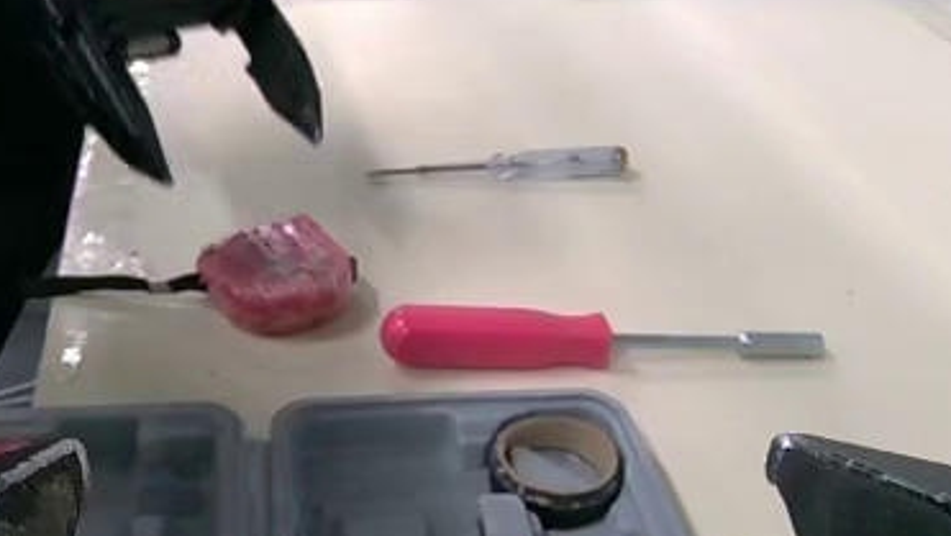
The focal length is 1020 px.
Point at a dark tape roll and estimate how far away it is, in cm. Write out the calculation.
Position in the image: (565, 434)
Opposite edges: (488, 470), (621, 470)
Apparent size = 621 − 488 = 133 px
True size ≈ 4.1 cm
Distance from the camera = focal length × true size / apparent size = 1020 × 4.1 / 133 = 31.4 cm
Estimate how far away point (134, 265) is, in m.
0.43
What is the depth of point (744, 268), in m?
0.44
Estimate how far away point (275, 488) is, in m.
0.31
